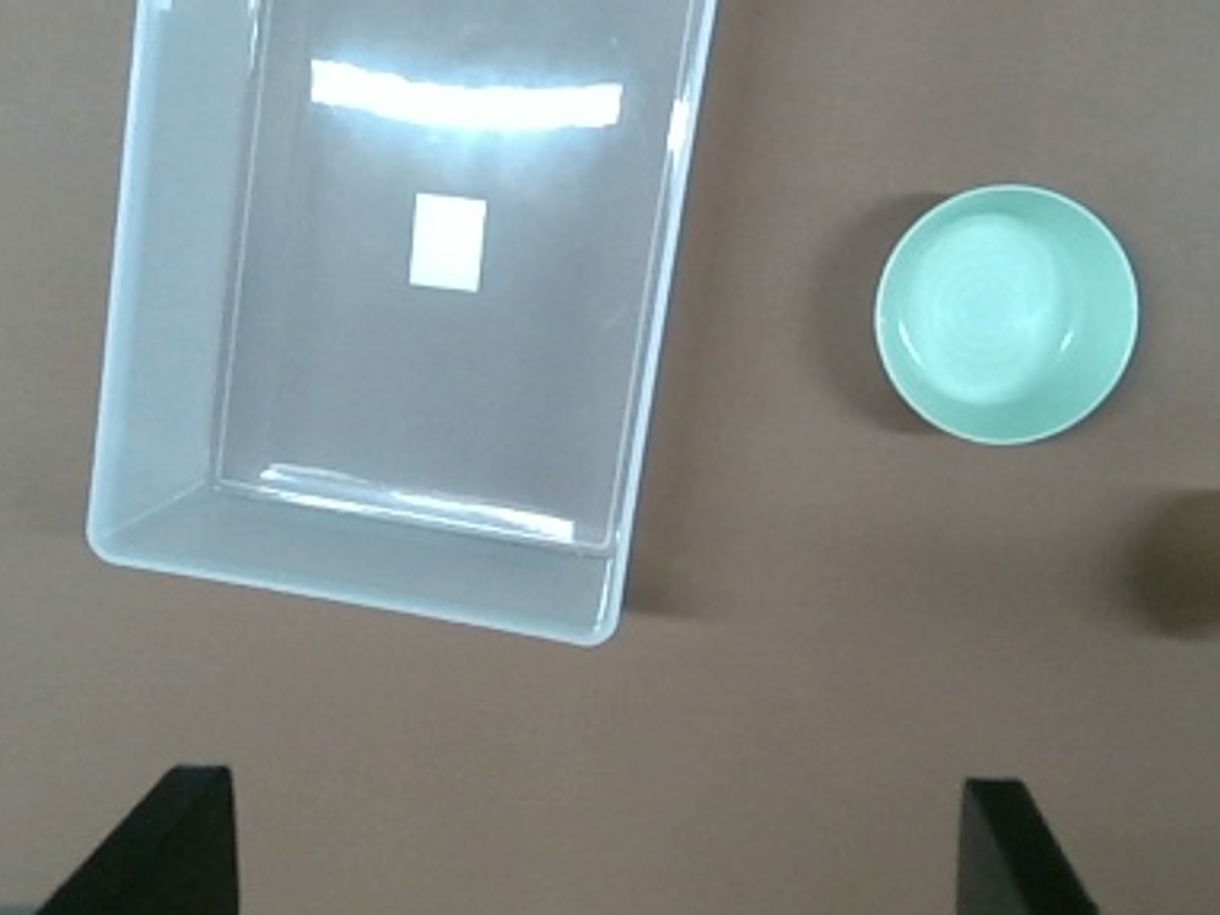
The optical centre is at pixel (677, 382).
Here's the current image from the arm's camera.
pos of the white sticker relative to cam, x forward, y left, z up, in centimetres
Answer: 61.9, 11.6, 7.9
